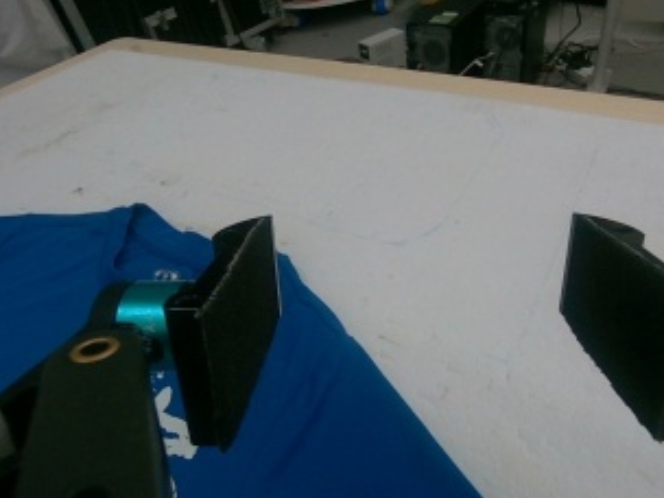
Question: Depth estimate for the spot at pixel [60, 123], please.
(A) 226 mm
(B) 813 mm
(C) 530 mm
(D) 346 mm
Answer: C

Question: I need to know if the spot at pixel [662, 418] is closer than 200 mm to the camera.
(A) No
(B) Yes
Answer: B

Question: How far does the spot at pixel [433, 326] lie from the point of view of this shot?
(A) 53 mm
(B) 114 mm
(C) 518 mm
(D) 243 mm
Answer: D

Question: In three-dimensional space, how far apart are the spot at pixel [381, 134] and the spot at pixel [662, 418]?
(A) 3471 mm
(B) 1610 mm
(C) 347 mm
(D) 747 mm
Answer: C

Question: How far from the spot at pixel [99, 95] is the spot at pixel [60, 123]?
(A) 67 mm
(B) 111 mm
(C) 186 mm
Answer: A

